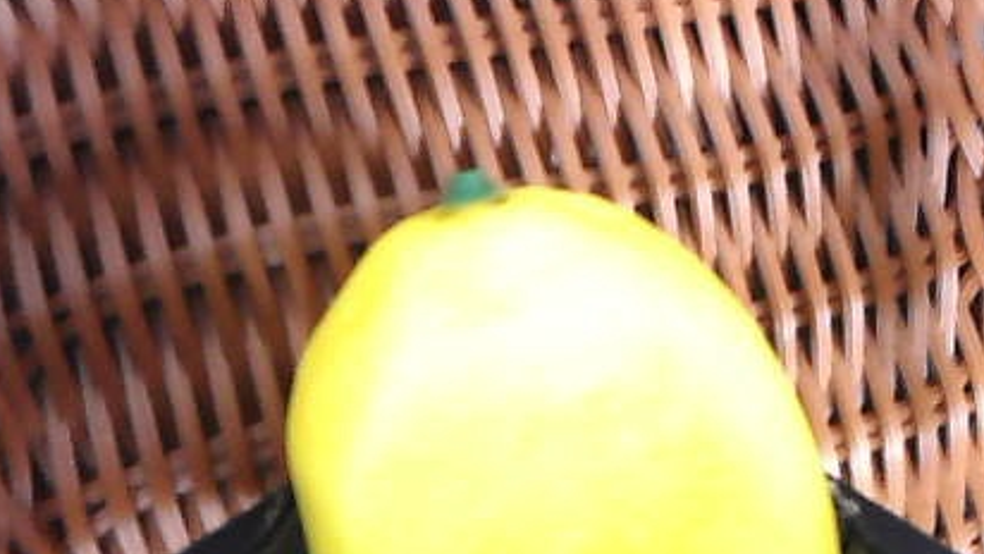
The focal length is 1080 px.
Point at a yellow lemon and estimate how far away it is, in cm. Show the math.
Location: (567, 550)
Opposite edges: (304, 518), (834, 518)
Apparent size = 834 - 304 = 530 px
Actual size ≈ 5.3 cm
Depth = focal length × actual size / apparent size = 1080 × 5.3 / 530 = 10.8 cm
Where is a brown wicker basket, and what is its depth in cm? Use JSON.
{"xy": [853, 77], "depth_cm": 15.7}
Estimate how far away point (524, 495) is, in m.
0.101
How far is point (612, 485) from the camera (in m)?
0.101
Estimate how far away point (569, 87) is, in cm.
15.0
